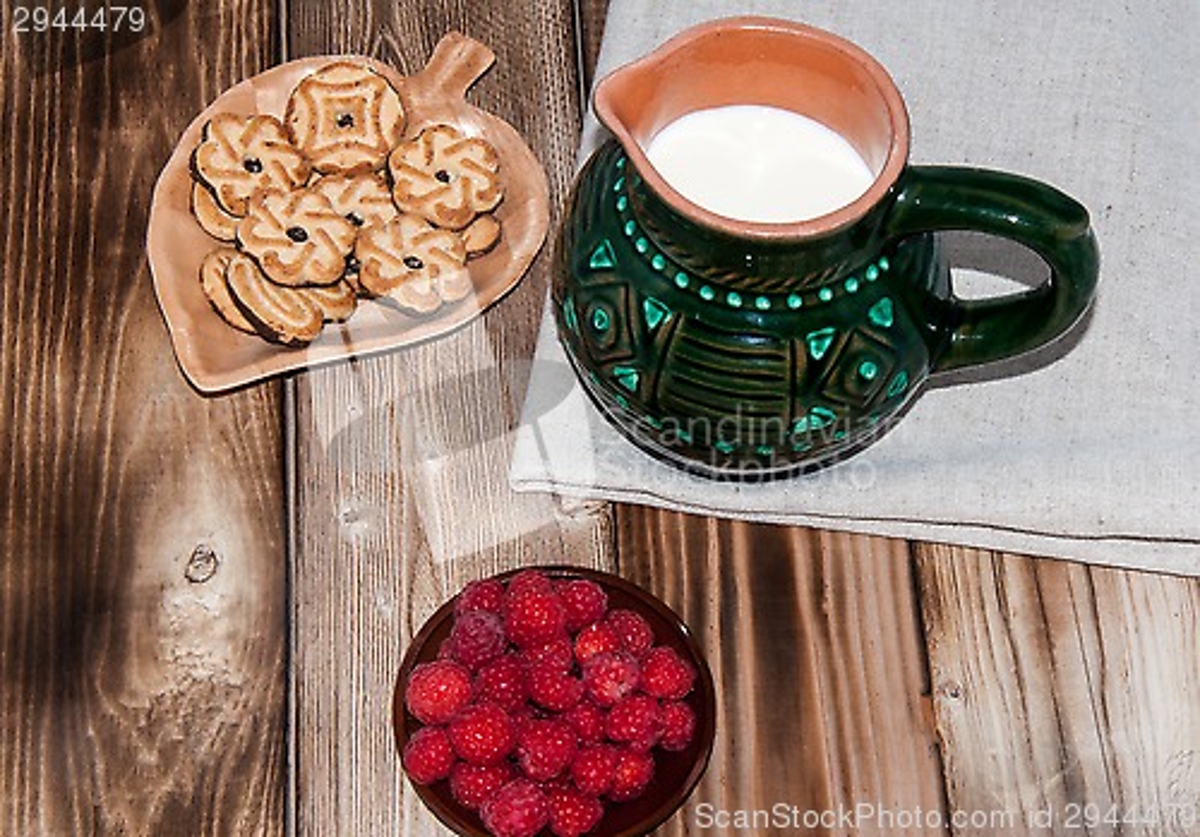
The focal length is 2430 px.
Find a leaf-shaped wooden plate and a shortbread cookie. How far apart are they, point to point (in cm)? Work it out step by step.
Leaf-shaped wooden plate: pixel (373, 320), depth ≈ 88.3 cm
Shortbread cookie: pixel (344, 118), depth ≈ 89.5 cm
Gap across the image ≈ 7.6 cm
Depth gap = 89.5 − 88.3 = 1.2 cm
Distance = √(gap across the image² + depth gap²) = √(7.6² + 1.2²) = 7.7 cm
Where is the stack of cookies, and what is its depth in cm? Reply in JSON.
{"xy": [339, 207], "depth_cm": 89.0}
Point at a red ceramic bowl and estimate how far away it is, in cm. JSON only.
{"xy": [666, 763], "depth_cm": 79.9}
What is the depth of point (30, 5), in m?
0.956
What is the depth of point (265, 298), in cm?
86.3
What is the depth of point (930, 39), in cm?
92.8
